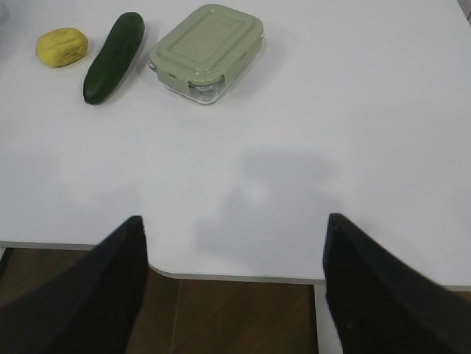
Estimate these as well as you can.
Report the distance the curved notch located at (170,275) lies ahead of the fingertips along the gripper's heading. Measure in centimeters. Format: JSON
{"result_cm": 17.2}

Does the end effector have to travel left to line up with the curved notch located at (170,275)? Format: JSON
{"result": true}

